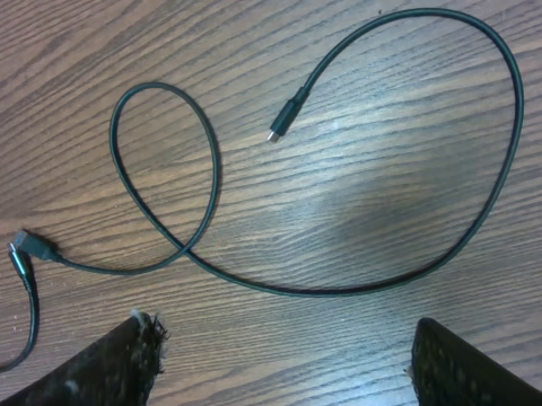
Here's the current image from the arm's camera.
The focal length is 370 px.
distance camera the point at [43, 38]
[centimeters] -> approx. 29.3 centimeters
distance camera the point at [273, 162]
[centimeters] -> approx. 25.5 centimeters
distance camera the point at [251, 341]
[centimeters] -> approx. 27.6 centimeters
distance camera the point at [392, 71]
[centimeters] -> approx. 22.7 centimeters
